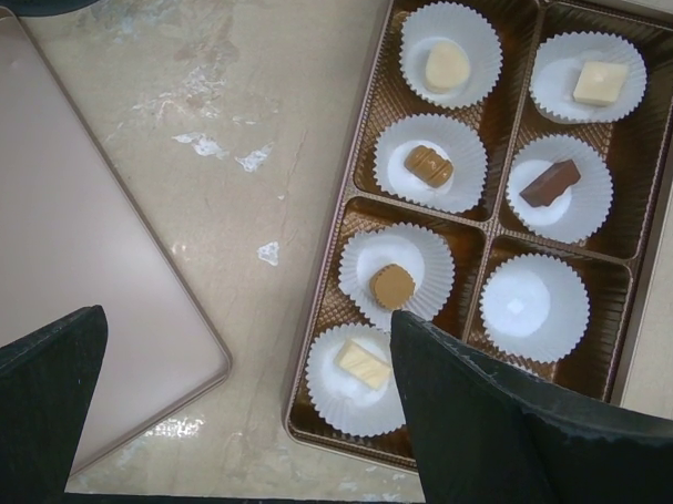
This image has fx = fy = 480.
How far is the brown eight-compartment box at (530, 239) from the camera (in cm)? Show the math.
True span ≈ 20.2 cm
Edges: (340, 191), (651, 270)
Span in the image = √((651 − 340)² + (270 − 191)²) = 321 px
Depth = focal length × true span / span in the image = 480 × 20.2 / 321 = 30.2 cm
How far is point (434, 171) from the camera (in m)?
0.34
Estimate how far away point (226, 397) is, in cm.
35.1
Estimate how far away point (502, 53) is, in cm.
32.9
